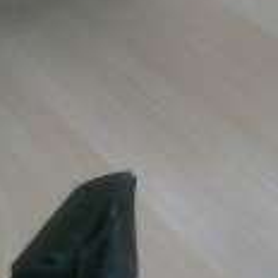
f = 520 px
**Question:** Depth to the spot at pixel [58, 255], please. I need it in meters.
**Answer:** 0.072 meters

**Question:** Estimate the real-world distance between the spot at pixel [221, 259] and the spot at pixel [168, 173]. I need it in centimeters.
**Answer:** 3.6 centimeters

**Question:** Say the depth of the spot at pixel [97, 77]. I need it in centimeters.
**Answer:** 20.8 centimeters

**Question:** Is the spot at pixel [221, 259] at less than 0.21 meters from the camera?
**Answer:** yes

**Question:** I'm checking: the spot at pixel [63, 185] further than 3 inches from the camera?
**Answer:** yes

